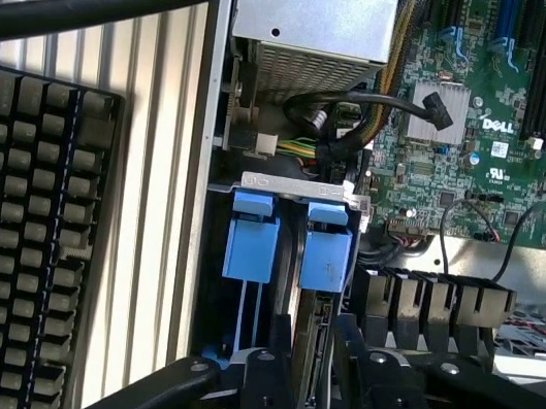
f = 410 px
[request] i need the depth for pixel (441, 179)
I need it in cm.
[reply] 32.1
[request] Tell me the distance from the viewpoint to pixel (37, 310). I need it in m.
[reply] 0.302
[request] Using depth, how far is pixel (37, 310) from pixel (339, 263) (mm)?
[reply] 244
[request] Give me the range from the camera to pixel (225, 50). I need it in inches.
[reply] 6.2
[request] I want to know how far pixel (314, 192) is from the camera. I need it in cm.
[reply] 17.3
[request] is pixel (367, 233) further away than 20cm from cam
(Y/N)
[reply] Y
